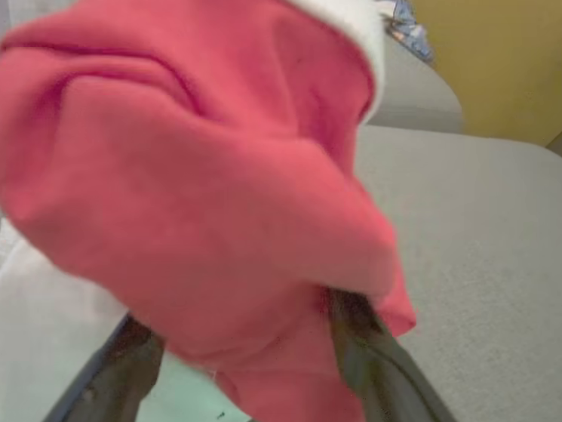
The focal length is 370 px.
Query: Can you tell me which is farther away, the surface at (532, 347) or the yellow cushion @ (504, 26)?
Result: Looks like the yellow cushion @ (504, 26).
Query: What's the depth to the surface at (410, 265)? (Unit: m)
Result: Around 0.293 meters.
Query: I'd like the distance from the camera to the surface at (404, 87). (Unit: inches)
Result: Its depth is about 26.3 inches.
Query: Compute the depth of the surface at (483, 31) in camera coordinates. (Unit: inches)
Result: Close to 31.6 inches.
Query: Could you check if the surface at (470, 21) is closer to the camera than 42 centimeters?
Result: Nope
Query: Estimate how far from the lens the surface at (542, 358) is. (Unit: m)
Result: The camera is 0.284 meters from the surface at (542, 358).
